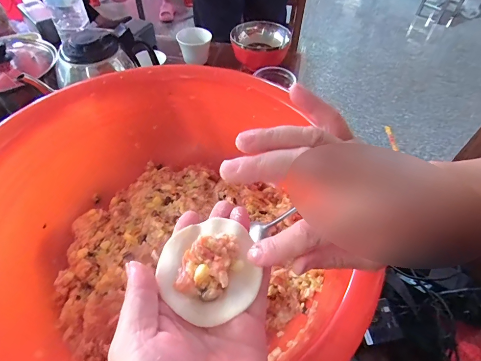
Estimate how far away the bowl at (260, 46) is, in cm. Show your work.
Edge pixels: (230, 40), (291, 40)
Actual size ≈ 12.8 cm
Size in the image = 291 − 230 = 61 px
Focal length ≈ 300 px
Distance from the camera = focal length × actual size / size in the image = 300 × 12.8 / 61 = 63.0 cm
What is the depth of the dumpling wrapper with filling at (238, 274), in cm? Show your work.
Edge pixels: (209, 217), (209, 327)
Actual size ≈ 7.4 cm
Size in the image = 327 − 217 = 110 px
Distance from the camera = focal length × actual size / size in the image = 300 × 7.4 / 110 = 20.2 cm
